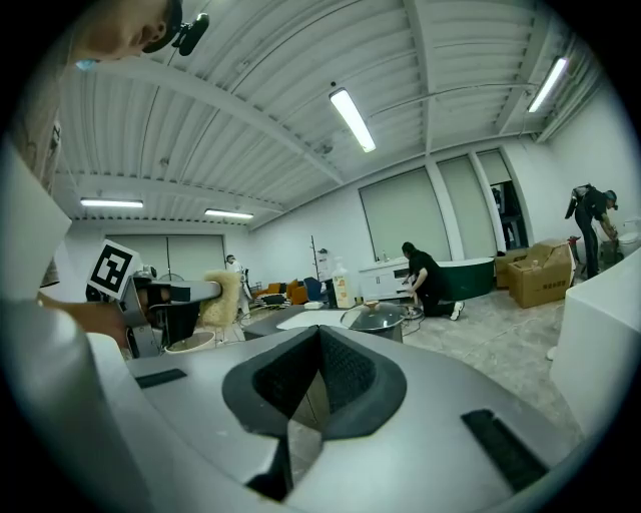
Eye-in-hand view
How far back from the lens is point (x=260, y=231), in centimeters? 509.6 centimeters.
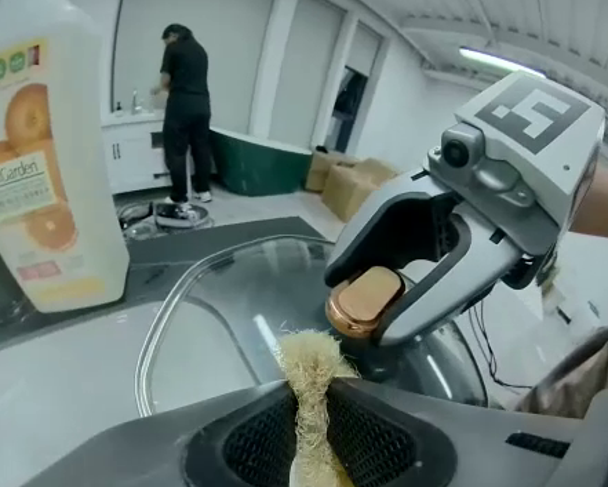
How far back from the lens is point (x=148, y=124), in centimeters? 144.0 centimeters.
